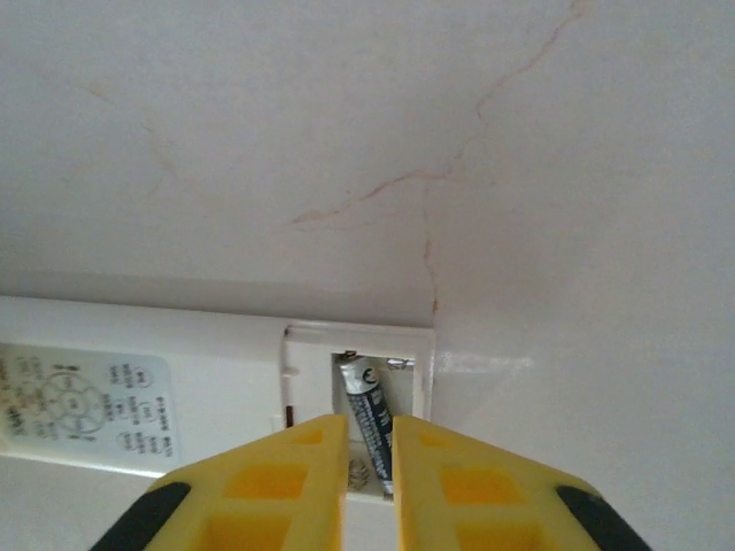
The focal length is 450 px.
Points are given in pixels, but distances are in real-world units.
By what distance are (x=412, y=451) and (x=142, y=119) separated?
106mm

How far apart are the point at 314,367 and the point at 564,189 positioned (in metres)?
0.08

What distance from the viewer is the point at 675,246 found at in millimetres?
106

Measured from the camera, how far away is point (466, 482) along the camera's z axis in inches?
2.81

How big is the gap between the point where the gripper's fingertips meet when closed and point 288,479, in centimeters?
2.7

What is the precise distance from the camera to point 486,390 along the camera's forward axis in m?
0.13

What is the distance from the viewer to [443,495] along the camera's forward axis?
0.202ft

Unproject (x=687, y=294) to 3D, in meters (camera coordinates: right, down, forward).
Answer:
(0.079, 0.005, 0.109)

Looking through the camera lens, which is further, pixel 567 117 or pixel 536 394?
pixel 536 394

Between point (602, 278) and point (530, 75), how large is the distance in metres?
0.05

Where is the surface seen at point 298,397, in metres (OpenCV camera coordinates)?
(-0.018, 0.032, 0.118)

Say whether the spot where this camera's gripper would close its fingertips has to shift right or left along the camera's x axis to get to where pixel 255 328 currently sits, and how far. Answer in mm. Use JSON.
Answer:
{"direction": "left", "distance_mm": 31}

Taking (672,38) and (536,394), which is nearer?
(672,38)

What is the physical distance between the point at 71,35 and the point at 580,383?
16.1 centimetres

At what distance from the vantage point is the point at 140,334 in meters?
0.12

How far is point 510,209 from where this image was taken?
0.11 metres

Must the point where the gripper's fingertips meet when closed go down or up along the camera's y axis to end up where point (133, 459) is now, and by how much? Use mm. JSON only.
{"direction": "down", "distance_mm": 21}

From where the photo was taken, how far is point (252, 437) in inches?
4.82

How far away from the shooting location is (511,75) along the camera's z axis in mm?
101

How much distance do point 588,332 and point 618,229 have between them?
27mm

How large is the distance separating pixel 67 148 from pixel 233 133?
5.0 centimetres

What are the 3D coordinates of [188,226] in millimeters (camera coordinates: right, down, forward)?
(-49, -14, 125)

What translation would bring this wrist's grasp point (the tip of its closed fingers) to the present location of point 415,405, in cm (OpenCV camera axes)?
(1.2, 0.1, 2.7)

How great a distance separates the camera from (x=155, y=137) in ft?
0.39
